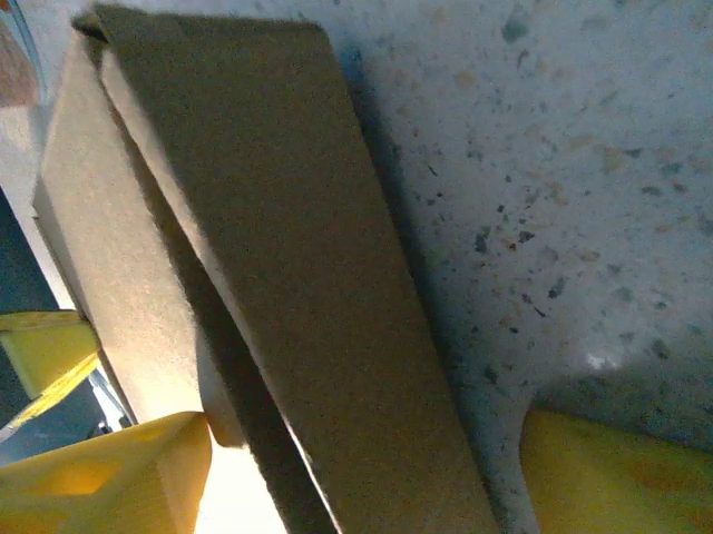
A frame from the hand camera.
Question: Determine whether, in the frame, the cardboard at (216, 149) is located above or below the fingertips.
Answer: Above.

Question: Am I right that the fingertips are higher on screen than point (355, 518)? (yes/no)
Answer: Yes.

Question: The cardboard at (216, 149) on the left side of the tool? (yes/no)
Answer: Yes.

